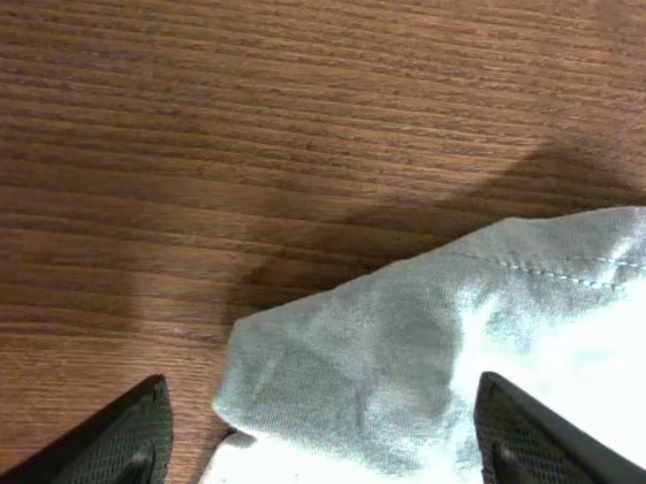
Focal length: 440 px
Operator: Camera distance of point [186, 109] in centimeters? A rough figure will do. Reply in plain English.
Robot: Somewhere near 11 cm.
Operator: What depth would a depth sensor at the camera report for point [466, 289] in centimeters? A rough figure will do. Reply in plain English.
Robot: Roughly 11 cm.
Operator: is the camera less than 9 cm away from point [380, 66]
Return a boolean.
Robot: False
